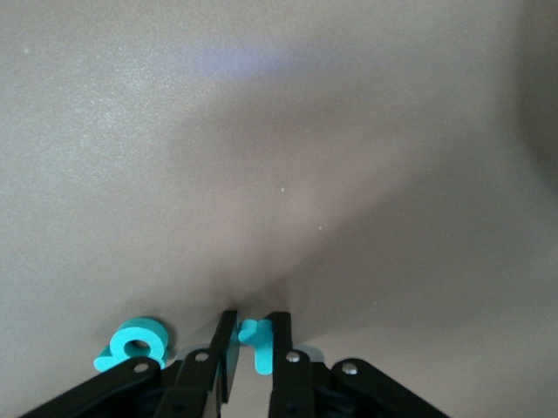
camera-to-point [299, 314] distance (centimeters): 15.8
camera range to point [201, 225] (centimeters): 14.3
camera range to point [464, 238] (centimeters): 15.0
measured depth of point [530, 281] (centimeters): 15.8
